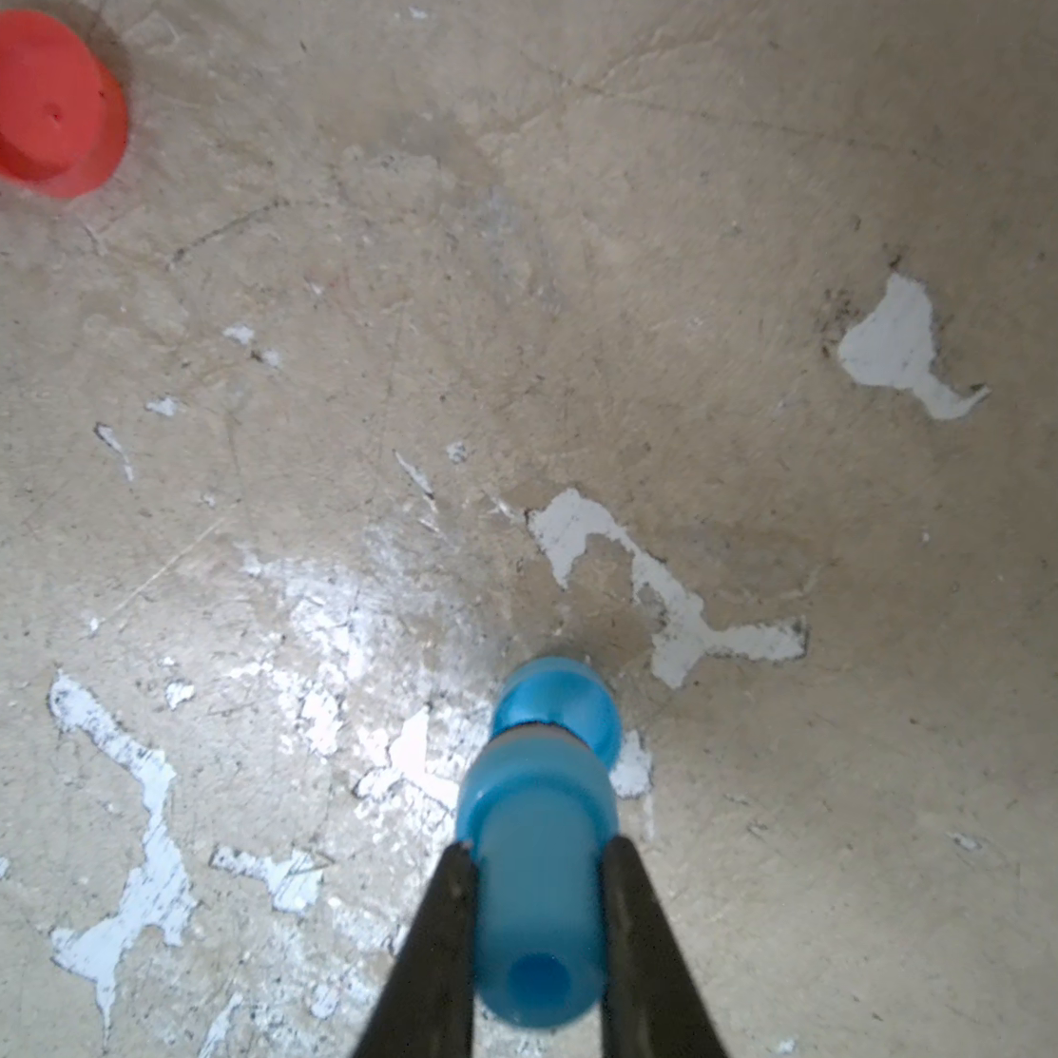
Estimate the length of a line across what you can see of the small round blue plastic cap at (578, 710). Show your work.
True size ≈ 2.4 cm
Opposite edges: (503, 688), (620, 723)
Apparent size = √((620 - 503)² + (723 - 688)²) = 122 px
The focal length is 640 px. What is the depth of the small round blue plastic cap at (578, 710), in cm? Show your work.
Depth = focal length × true size / apparent size = 640 × 2.4 / 122 = 12.6 cm
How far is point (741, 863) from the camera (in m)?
0.14
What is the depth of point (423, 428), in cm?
12.6
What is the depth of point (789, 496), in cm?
13.0
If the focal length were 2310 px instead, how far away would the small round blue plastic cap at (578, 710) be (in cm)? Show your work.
Depth = focal length × true size / apparent size = 2310 × 2.4 / 122 = 45.4 cm
